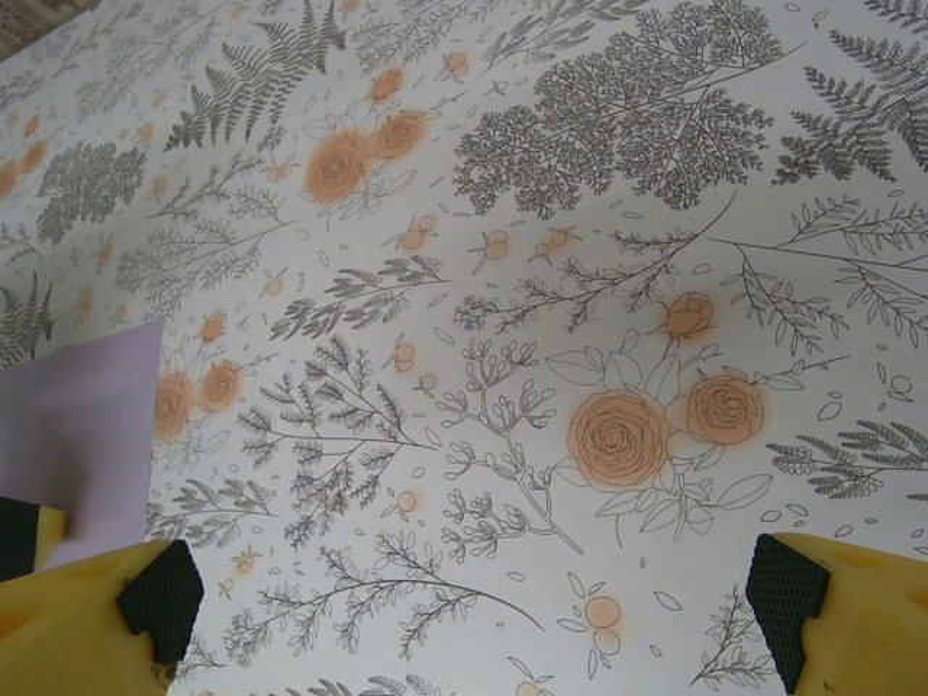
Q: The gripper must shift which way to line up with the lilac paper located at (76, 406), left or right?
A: Left.
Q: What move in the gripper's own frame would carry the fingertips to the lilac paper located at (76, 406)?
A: Left 0.256 meters; down 0.119 meters; forward 0.249 meters.
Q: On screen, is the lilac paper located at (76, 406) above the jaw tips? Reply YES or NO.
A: YES.
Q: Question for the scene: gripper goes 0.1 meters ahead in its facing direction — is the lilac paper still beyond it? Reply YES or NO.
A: YES.
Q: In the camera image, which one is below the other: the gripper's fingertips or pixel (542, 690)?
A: Pixel (542, 690).
